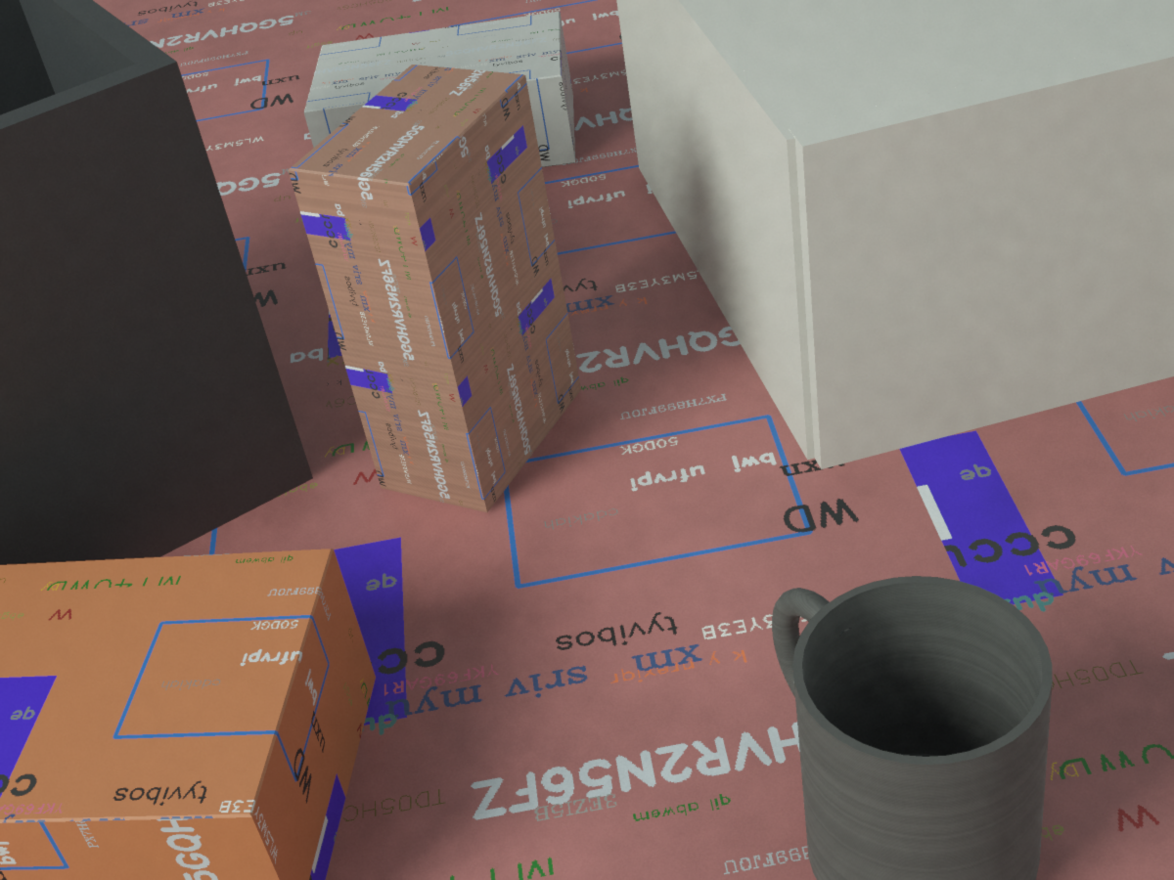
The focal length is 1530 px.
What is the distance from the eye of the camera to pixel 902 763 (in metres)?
0.453

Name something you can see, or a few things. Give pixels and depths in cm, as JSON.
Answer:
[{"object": "box", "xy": [442, 280], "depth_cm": 63.9}]

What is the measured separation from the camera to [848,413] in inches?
27.03

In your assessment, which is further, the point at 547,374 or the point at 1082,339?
the point at 547,374

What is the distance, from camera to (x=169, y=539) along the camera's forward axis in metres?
0.718

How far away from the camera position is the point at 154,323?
26.07 inches

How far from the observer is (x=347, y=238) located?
0.639m

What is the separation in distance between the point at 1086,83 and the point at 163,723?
430 millimetres

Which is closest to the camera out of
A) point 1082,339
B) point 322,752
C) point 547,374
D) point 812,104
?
point 322,752

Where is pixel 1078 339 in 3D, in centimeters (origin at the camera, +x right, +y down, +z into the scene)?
(22.2, -4.5, 69.3)

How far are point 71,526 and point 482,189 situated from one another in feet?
0.781

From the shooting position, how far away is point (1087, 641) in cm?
60.0

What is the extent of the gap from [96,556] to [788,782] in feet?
1.097

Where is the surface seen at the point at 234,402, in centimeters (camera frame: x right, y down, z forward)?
(-16.2, -1.7, 70.4)

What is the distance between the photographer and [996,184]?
632 mm

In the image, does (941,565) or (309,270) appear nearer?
(941,565)

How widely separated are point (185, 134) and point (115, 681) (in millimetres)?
227

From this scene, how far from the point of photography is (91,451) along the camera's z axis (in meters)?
0.673
